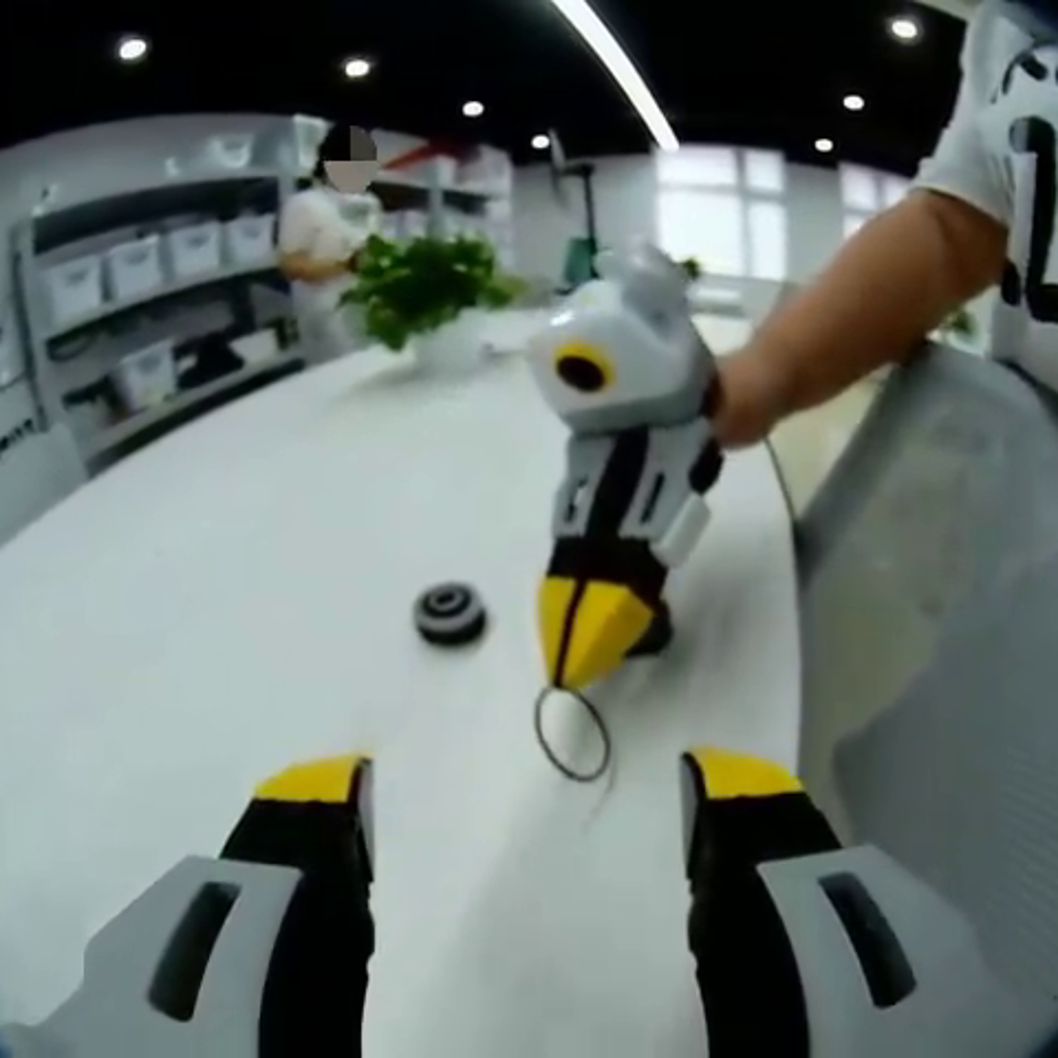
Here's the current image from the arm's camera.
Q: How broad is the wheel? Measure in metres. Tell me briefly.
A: Around 0.04 m, I'd say.
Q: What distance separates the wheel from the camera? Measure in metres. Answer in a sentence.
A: I'd estimate 0.26 m.
